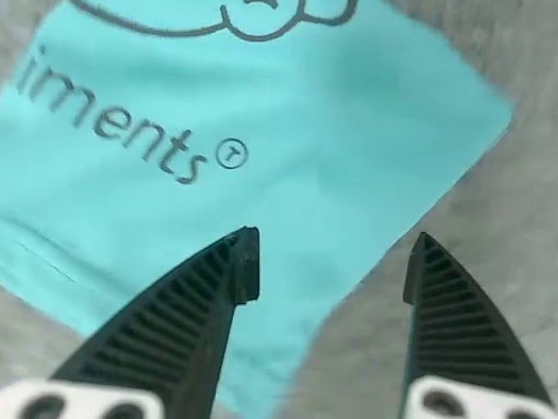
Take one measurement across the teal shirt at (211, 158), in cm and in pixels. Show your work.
Physical size ≈ 16.8 cm
Edge pixels: (42, 21), (361, 280)
Size in pixels = √((361 − 42)² + (280 − 21)²) = 411 px
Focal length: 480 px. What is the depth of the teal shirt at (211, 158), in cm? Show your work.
Depth = focal length × physical size ÷ size in pixels = 480 × 16.8 ÷ 411 = 19.6 cm
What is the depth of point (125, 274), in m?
0.207
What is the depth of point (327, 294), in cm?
21.2
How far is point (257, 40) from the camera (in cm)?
19.0
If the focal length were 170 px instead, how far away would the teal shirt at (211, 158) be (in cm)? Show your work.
Depth = focal length × physical size ÷ size in pixels = 170 × 16.8 ÷ 411 = 6.9 cm
